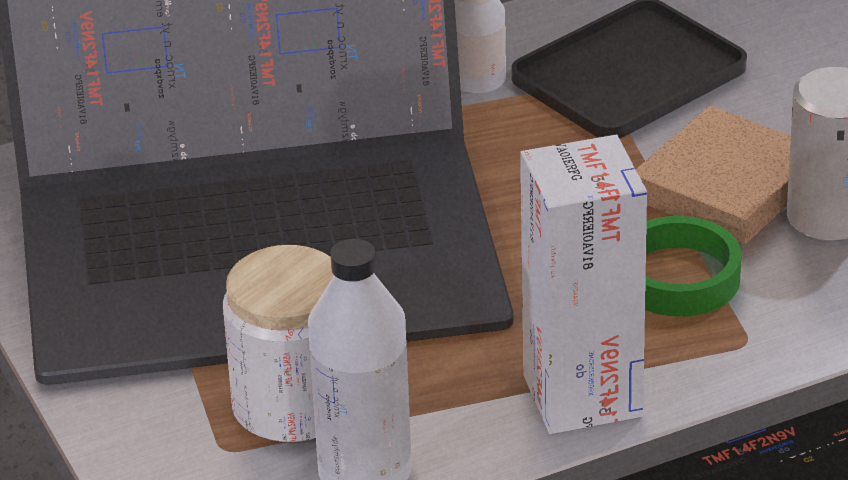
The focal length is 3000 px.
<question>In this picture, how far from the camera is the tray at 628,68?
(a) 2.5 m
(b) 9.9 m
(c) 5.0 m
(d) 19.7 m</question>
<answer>a</answer>
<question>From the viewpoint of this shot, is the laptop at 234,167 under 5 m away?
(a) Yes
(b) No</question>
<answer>a</answer>
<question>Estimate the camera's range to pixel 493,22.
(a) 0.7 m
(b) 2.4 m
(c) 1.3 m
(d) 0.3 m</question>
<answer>b</answer>
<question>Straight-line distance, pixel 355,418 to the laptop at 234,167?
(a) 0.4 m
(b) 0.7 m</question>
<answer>a</answer>
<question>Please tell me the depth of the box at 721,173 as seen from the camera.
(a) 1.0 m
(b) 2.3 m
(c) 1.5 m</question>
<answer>b</answer>
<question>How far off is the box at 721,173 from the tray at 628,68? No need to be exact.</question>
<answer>0.2 m.</answer>
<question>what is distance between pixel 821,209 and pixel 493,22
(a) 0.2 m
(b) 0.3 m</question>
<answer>b</answer>
